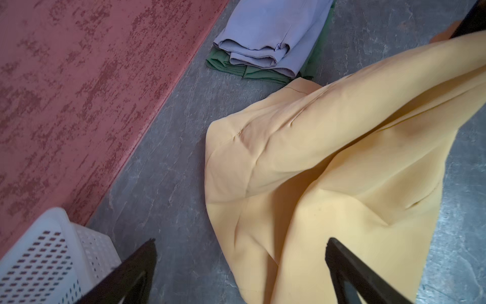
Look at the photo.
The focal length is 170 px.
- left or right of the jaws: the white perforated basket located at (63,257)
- left
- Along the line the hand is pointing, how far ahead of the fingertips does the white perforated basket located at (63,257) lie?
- 13.3cm
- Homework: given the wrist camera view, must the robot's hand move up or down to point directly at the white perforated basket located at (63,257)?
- down
